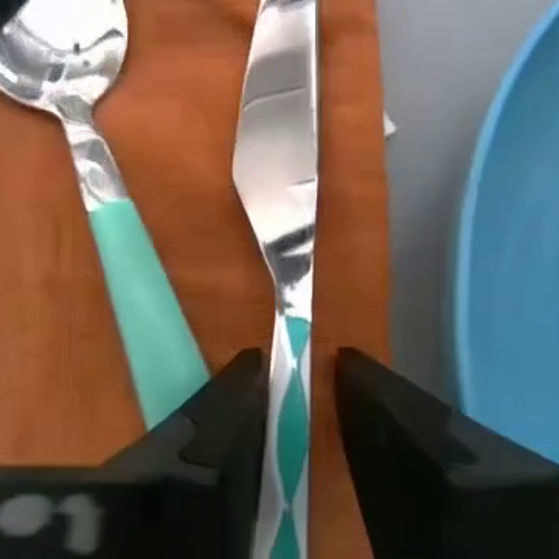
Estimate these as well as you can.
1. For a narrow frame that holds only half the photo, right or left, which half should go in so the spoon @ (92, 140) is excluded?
Right.
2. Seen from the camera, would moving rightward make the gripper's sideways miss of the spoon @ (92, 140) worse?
Yes.
